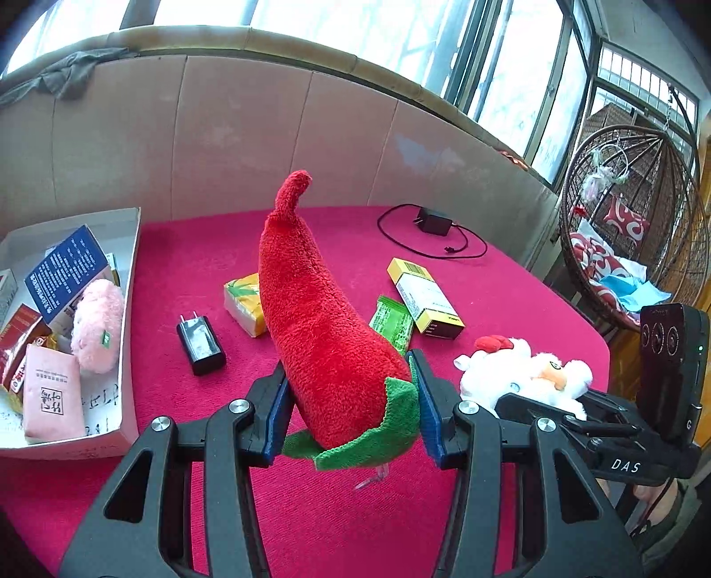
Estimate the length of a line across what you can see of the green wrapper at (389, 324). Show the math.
Real span ≈ 4.5 cm
Edges: (371, 318), (412, 332)
Span in the image = sqrt((412 - 371)^2 + (332 - 318)^2) = 43 px
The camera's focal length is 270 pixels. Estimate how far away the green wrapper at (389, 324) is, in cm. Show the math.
Depth = focal length * real span / span in the image = 270 * 4.5 / 43 = 28.3 cm
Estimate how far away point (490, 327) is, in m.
0.34
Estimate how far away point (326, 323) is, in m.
0.10
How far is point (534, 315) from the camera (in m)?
0.40
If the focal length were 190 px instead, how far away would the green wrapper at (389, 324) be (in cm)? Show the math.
Depth = focal length * real span / span in the image = 190 * 4.5 / 43 = 19.9 cm
